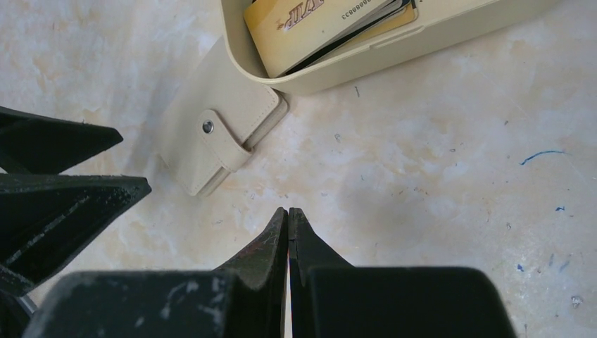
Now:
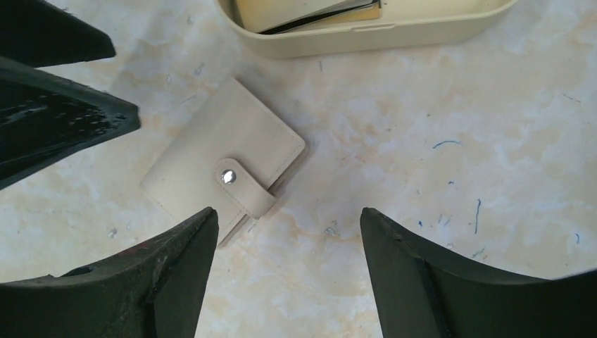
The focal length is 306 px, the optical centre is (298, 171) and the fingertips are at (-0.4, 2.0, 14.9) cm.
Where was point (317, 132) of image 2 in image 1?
[364, 165]
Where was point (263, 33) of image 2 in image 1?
[288, 73]
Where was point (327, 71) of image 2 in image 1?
[365, 95]
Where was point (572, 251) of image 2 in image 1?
out of view
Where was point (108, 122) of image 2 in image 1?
[129, 194]
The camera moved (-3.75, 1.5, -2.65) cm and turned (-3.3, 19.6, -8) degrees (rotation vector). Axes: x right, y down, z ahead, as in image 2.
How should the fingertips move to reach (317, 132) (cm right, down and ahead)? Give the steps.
Same point in image 1: (364, 165)
Lens distortion: small
With the camera's turn undone = (364, 165) rotated by (3.3, -19.6, 8) degrees = (260, 149)
Parallax in x = 260 - 317 = -57 px
Pixels from centre = 260 - 298 = -38 px
Depth = (focal length × move right - pixels from centre × move ahead) / parallax = (306 × (-3.75) - (-38) × (-2.65)) / (-57) = (-1147.5 - 100.7) / (-57) = -1248.2 / (-57) = 21.9 cm
Right of the camera = (x - centre x) × depth / focal length = (317 - 298) × 21.9 / 306 = 1.4 cm
Down from the camera = (y - centre y) × depth / focal length = (132 - 171) × 21.9 / 306 = -2.8 cm
Offset = (right, down, depth) - fingertips = (1.4, -2.8, 21.9) - (-0.4, 2.0, 14.9) = (1.8, -4.8, 7.0) cm
Between the fingers? no
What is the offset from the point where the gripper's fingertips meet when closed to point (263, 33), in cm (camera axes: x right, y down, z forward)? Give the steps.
Same point in image 1: (288, 73)
Lens distortion: small
With the camera's turn undone = (288, 73) rotated by (3.3, -19.6, 8) degrees = (193, 38)
Parallax in x = 193 - 263 = -70 px
Pixels from centre = 193 - 298 = -105 px
Depth = (focal length × move right - pixels from centre × move ahead) / parallax = (306 × (-3.75) - (-105) × (-2.65)) / (-70) = (-1147.5 - 278.25) / (-70) = -1425.75 / (-70) = 20.4 cm
Right of the camera = (x - centre x) × depth / focal length = (263 - 298) × 20.4 / 306 = -2.3 cm
Down from the camera = (y - centre y) × depth / focal length = (33 - 171) × 20.4 / 306 = -9.2 cm
Offset = (right, down, depth) - fingertips = (-2.3, -9.2, 20.4) - (-0.4, 2.0, 14.9) = (-1.9, -11.2, 5.5) cm
Between the fingers? no
